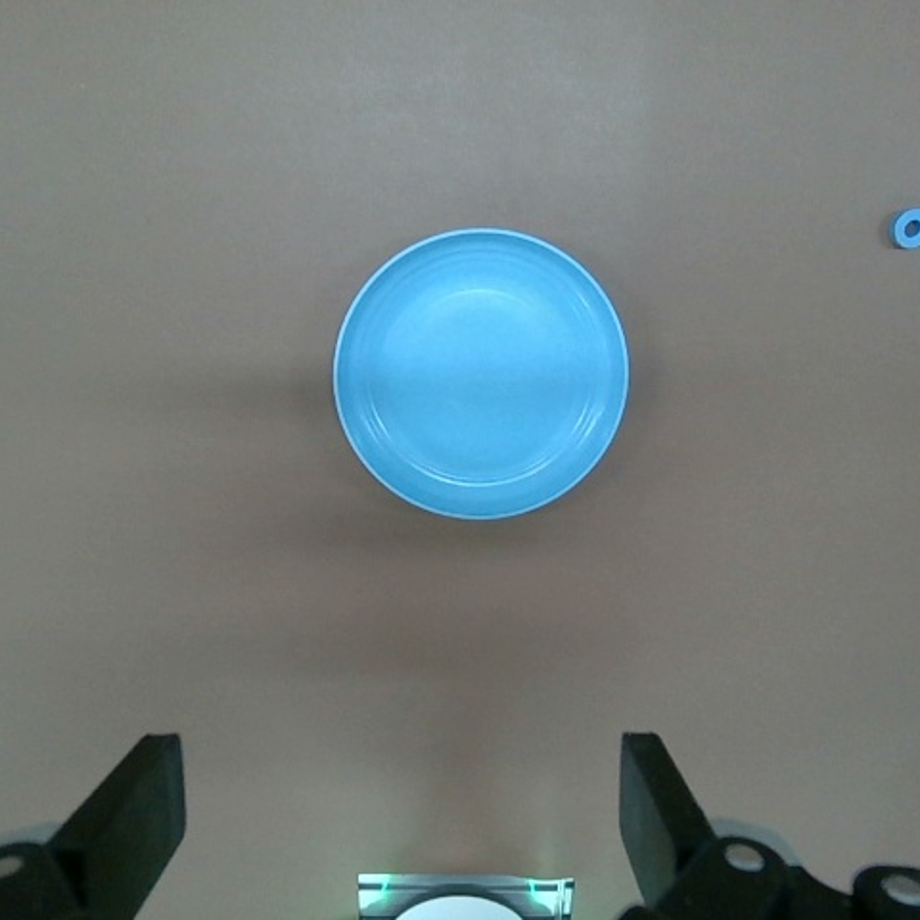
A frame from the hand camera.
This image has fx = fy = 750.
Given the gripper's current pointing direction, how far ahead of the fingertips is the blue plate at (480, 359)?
35.7 cm
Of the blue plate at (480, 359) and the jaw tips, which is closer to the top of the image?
The blue plate at (480, 359)
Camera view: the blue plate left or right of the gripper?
Right
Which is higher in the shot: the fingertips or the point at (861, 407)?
The point at (861, 407)
